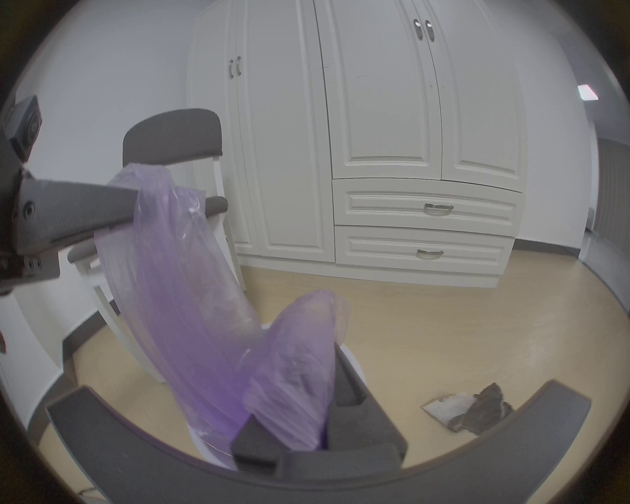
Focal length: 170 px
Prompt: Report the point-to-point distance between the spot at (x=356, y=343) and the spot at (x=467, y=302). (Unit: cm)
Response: 50.8 centimetres

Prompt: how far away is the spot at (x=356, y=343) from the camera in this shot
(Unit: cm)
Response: 46.9 centimetres

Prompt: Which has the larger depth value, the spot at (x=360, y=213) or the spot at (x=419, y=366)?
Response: the spot at (x=360, y=213)

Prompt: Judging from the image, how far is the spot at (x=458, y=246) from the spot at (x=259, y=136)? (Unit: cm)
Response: 93.2 centimetres

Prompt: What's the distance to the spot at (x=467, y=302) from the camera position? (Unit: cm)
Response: 53.3 centimetres

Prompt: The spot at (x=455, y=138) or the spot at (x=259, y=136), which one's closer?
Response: the spot at (x=455, y=138)

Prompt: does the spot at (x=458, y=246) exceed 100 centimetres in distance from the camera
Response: no

